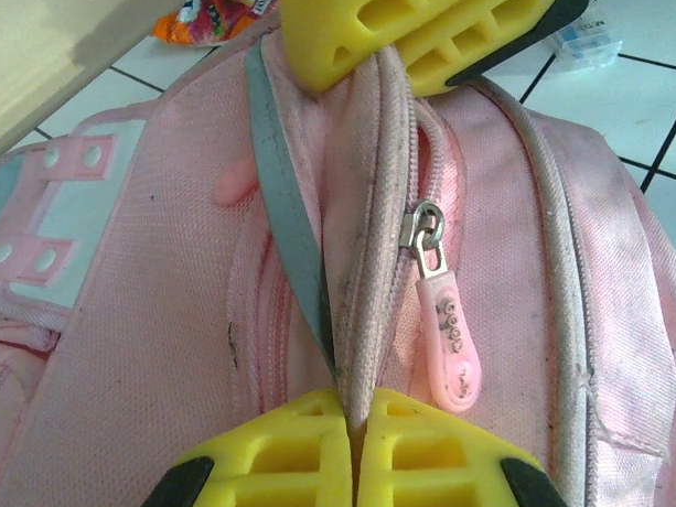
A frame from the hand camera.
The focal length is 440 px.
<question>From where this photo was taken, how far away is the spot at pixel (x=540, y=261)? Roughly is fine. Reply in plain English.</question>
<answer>12 cm.</answer>
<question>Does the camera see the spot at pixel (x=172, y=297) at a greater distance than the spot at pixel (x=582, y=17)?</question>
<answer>No.</answer>
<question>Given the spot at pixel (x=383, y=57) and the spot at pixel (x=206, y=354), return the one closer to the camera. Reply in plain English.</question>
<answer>It looks like the spot at pixel (x=383, y=57) is nearer.</answer>
